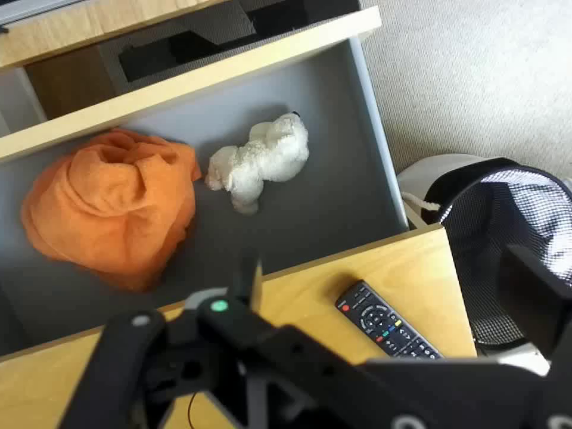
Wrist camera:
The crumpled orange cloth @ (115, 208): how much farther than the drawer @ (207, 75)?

around 9.6 cm

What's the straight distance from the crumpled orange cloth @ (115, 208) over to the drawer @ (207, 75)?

around 24.4 cm

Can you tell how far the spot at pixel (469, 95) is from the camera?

around 123.8 cm

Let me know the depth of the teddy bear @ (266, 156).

around 67.5 cm

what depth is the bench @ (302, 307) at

around 57.2 cm

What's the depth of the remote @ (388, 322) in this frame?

around 53.9 cm

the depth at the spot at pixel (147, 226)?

around 66.3 cm

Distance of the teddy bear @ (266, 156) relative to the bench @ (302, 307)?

around 24.1 cm

